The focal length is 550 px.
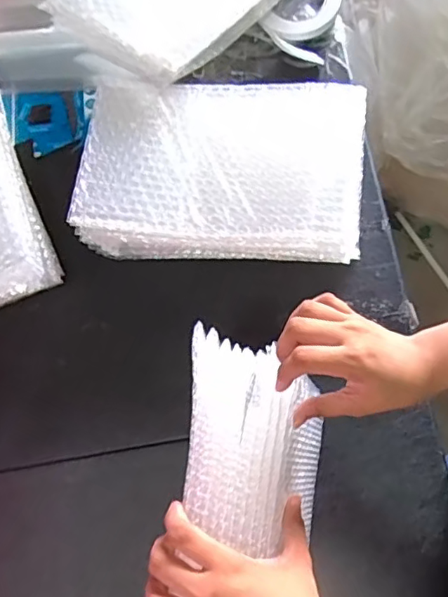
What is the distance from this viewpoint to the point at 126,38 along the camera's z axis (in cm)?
62.4

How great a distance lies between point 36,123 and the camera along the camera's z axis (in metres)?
0.74

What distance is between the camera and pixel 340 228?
21.87 inches

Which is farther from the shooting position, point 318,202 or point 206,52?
point 206,52

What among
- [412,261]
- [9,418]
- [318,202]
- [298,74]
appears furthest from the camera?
[412,261]

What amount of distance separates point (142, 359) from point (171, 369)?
0.116ft

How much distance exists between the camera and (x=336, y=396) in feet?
1.35

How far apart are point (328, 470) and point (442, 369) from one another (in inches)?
8.70

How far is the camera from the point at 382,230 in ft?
2.10

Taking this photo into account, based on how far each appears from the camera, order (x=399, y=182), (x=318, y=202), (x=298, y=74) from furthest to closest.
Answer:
(x=399, y=182) → (x=298, y=74) → (x=318, y=202)

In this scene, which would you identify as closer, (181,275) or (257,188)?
(257,188)

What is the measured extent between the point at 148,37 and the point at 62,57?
0.19 m

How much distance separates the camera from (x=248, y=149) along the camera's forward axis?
0.61 m

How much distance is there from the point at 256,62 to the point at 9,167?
12.97 inches

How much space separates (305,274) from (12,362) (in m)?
0.35

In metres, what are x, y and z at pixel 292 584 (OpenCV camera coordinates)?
(0.047, 0.199, 0.361)

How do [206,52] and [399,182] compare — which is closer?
[206,52]

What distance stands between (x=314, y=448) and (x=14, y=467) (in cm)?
32.3

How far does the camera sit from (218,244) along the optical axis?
1.957ft

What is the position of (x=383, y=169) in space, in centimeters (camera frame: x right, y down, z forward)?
(34.8, -27.7, 119.0)

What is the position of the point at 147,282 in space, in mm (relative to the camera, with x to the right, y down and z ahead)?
(-86, -16, 649)

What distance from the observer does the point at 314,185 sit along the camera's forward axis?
1.862ft

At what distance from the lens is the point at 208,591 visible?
0.35 meters
